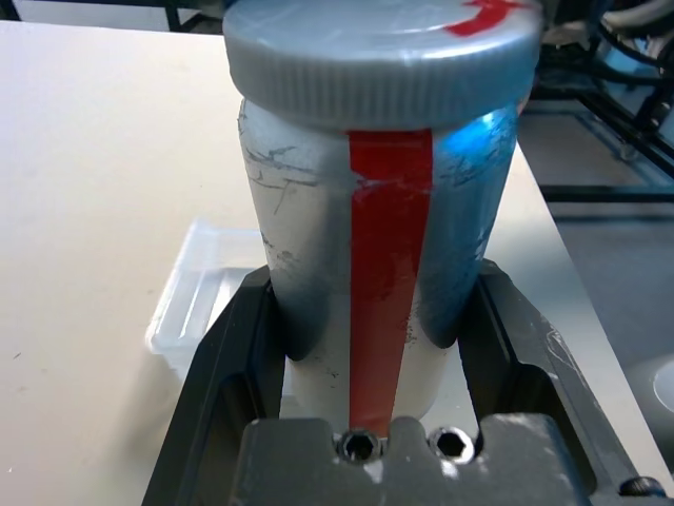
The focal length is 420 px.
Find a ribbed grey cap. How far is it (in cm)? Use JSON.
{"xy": [333, 63], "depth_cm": 6.1}
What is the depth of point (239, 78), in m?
0.072
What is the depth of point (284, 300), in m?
0.106
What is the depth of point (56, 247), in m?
0.275
